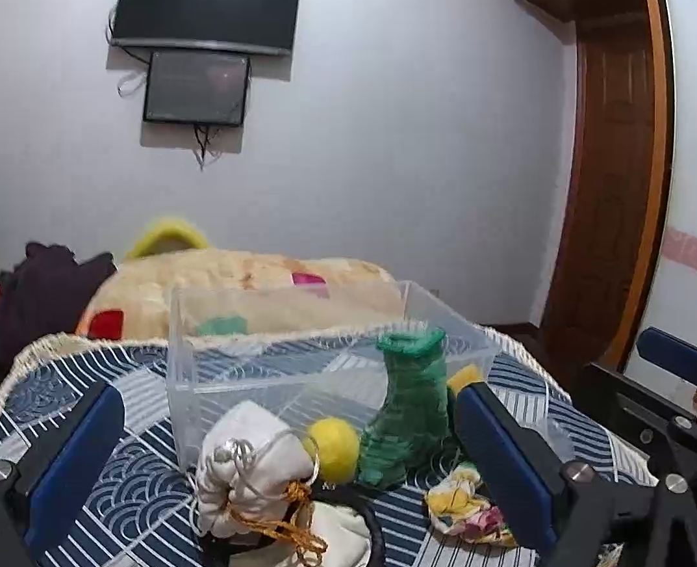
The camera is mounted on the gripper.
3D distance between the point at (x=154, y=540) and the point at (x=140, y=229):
59.4in.
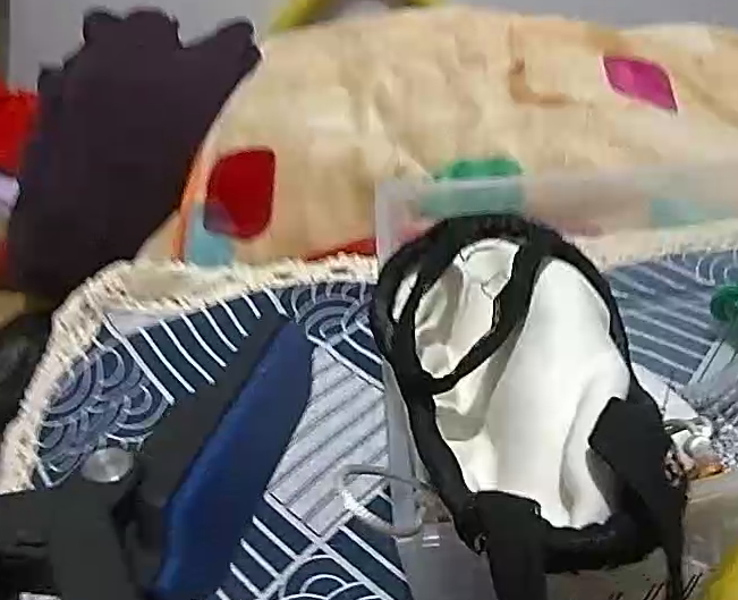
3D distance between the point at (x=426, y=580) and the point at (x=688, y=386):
5.9in.
